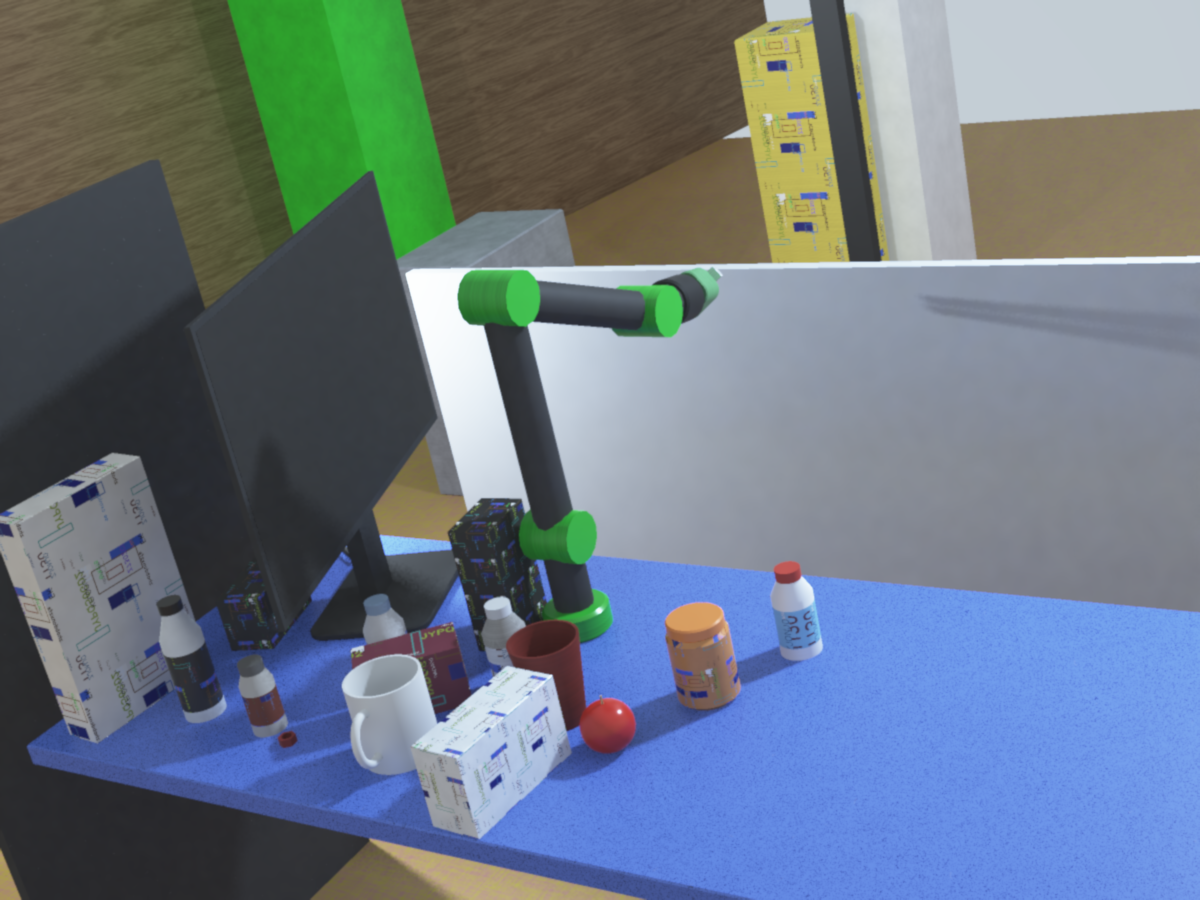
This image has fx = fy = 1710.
the jar at column 701, row 656 to the nut at column 287, row 739 dist (meters): 0.51
the nut at column 287, row 739 camera distance (meters): 2.01
camera depth of the point at column 69, row 810 (meters): 2.35
camera-nearest of the cup at column 554, row 660 and the point at column 823, row 450: cup at column 554, row 660
the jar at column 701, row 656 depth (meters): 1.86
the point at column 502, row 576 depth (meters): 2.07
further back: the point at column 612, row 227 or the bottle at column 189, row 662: point at column 612, row 227
